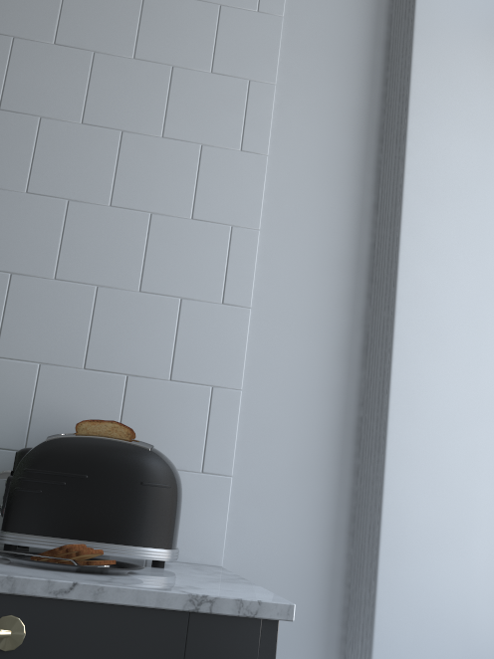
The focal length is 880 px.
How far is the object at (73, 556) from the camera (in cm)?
123.7
